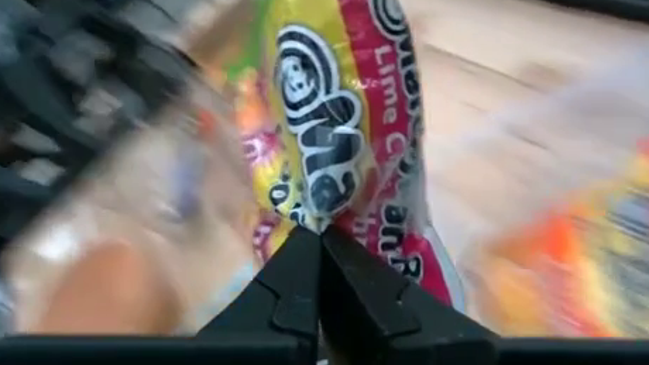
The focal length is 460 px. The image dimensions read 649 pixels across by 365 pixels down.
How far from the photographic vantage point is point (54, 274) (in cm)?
61.5

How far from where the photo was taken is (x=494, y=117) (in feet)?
1.464

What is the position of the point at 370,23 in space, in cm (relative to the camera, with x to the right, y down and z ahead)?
(1.0, -3.5, 9.9)

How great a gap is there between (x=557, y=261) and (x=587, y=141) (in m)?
0.206

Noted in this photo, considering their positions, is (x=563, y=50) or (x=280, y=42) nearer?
(x=280, y=42)

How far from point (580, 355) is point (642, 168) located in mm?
232

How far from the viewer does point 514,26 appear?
19.50 inches

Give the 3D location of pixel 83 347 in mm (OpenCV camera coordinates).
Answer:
(-19, 13, 34)

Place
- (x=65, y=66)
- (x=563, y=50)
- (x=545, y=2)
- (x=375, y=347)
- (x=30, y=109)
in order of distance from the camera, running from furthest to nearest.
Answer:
(x=545, y=2), (x=563, y=50), (x=65, y=66), (x=30, y=109), (x=375, y=347)

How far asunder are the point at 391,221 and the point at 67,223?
693 mm

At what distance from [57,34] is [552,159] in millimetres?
378

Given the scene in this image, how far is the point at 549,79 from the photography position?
0.442 metres

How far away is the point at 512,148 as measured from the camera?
42.0cm

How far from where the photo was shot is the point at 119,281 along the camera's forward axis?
49.1cm

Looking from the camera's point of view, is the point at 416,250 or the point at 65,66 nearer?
the point at 416,250

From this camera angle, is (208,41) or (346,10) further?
(208,41)

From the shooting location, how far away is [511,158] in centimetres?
41.5

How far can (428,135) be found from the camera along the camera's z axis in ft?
1.533

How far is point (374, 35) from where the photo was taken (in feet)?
0.328

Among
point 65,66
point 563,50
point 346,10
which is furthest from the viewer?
point 563,50

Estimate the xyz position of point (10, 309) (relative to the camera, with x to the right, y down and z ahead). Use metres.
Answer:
(-0.451, 0.183, 0.618)

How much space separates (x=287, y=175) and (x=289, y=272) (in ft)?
0.147

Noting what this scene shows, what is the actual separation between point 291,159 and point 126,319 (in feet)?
1.489
